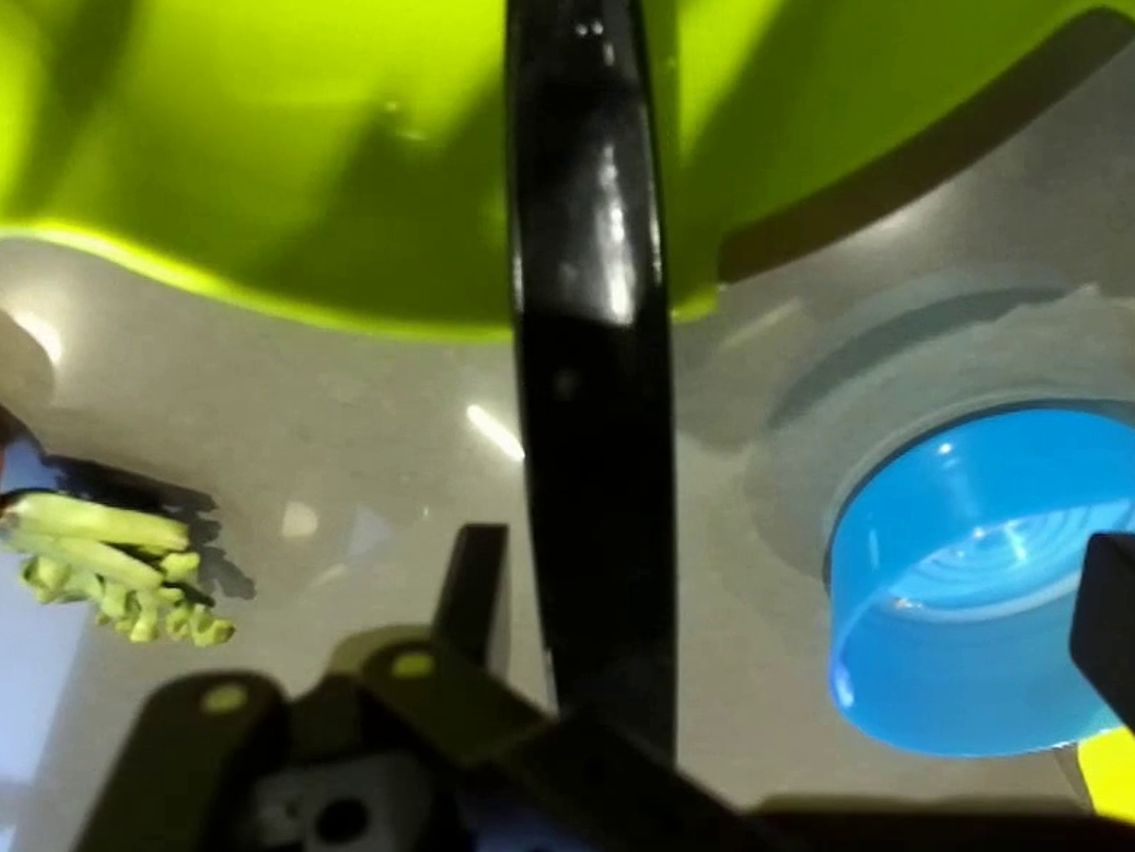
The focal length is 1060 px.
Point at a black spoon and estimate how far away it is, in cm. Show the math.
Location: (598, 374)
Edges: (517, 356), (671, 346)
Apparent size = √((671 - 517)² + (356 - 346)²) = 154 px
Actual size ≈ 1.8 cm
Depth = focal length · actual size / apparent size = 1060 · 1.8 / 154 = 12.4 cm
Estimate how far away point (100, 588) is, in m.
0.292
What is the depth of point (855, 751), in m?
0.428
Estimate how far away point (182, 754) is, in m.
0.098
